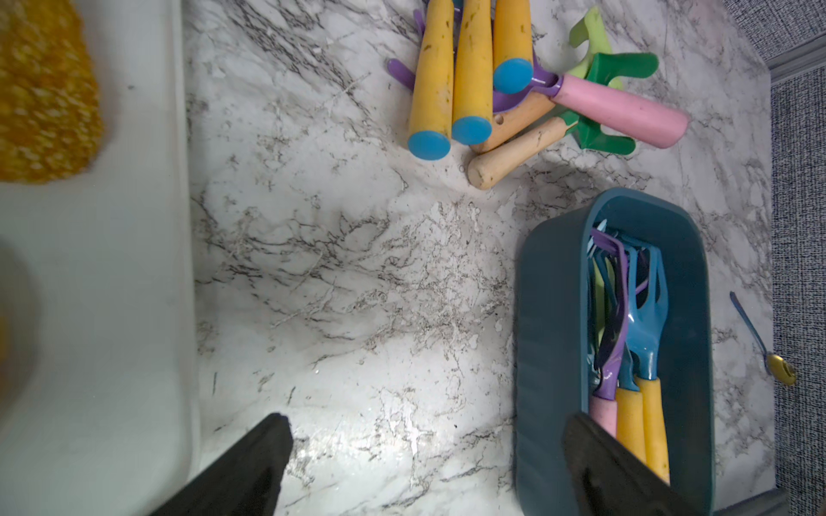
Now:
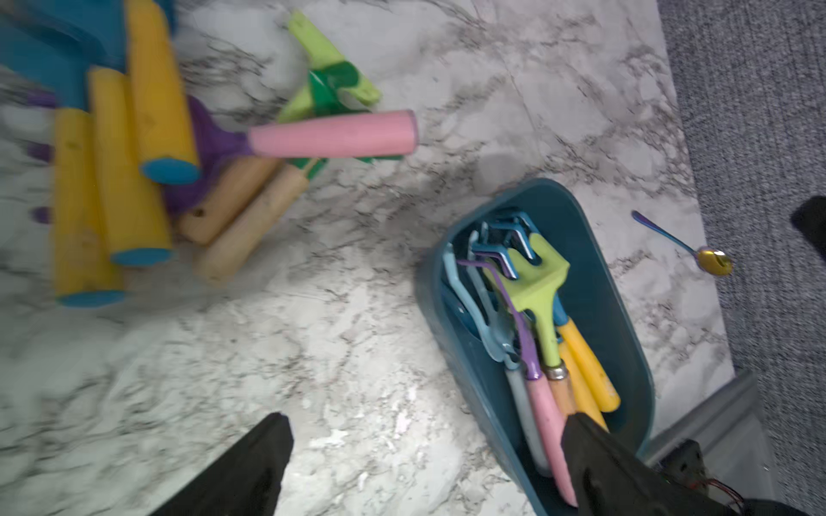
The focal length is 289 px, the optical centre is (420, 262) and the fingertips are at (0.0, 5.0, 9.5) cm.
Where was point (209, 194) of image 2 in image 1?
[510, 110]
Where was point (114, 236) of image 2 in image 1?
[472, 103]
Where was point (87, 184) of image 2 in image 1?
[454, 56]
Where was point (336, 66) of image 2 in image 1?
[629, 56]
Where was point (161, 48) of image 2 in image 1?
out of view
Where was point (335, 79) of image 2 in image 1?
[624, 66]
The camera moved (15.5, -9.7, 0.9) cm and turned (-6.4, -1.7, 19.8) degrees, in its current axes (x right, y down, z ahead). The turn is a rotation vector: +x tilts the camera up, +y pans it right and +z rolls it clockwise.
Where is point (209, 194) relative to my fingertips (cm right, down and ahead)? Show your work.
Same point in image 1: (510, 110)
Lens distortion: small
Without the rotation = (510, 110) rotated by (6.4, 1.7, -19.8) degrees = (459, 40)
Shift in x = 459 − 209 = 250 px
Pixels from centre = 459 − 420 = 39 px
Depth = (focal length × move right − pixels from centre × move ahead) ÷ shift = (289 × 15.5 − 39 × 0.9) ÷ 250 = (4479.5 − 35.1) ÷ 250 = 4444.4 ÷ 250 = 17.8 cm
Right of the camera ≈ -13.1 cm
Down from the camera ≈ -3.9 cm
From the fingertips = (right, down, depth) − fingertips = (-13.1, -3.9, 17.8) − (0.0, 5.0, 9.5) = (-13.1, -8.9, 8.3) cm
Between the fingers? no
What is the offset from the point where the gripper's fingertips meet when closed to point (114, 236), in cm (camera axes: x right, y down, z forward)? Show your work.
Same point in image 1: (472, 103)
Lens distortion: small
Without the rotation = (472, 103) rotated by (6.4, 1.7, -19.8) degrees = (418, 47)
Shift in x = 418 − 114 = 304 px
Pixels from centre = 418 − 420 = -2 px
Depth = (focal length × move right − pixels from centre × move ahead) ÷ shift = (289 × 15.5 − (-2) × 0.9) ÷ 304 = (4479.5 − (-1.8)) ÷ 304 = 4481.3 ÷ 304 = 14.7 cm
Right of the camera ≈ -15.7 cm
Down from the camera ≈ -1.2 cm
From the fingertips = (right, down, depth) − fingertips = (-15.7, -1.2, 14.7) − (0.0, 5.0, 9.5) = (-15.7, -6.2, 5.2) cm
Between the fingers? no
